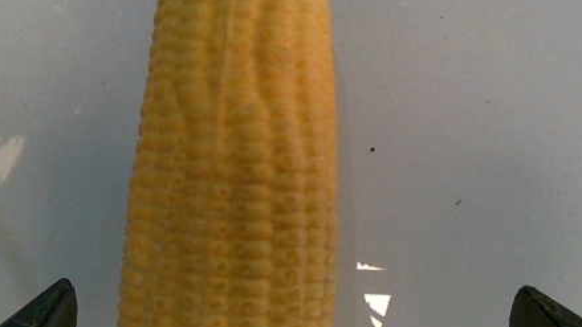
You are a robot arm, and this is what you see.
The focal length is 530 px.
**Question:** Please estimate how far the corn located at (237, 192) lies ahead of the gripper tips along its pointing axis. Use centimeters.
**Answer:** 1.4 centimeters.

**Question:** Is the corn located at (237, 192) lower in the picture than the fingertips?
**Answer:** No.

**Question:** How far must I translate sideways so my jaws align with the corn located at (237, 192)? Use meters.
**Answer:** Left: 0.010 meters.

